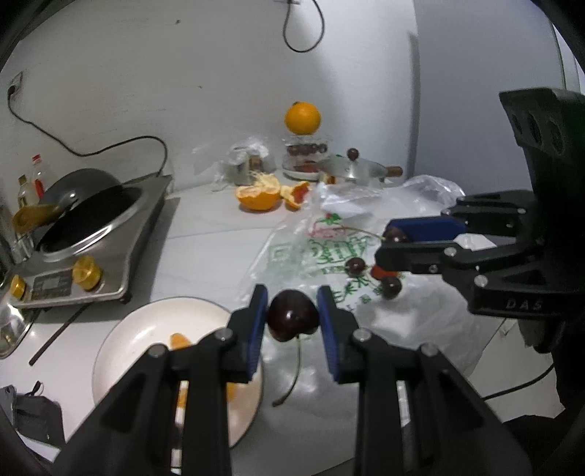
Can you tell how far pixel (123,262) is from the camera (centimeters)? 21.3 centimetres
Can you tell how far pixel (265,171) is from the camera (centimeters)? 59.8 centimetres
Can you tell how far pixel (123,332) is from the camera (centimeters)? 18.2 centimetres
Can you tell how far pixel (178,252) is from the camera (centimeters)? 35.6 centimetres
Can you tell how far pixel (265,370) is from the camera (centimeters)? 18.5 centimetres
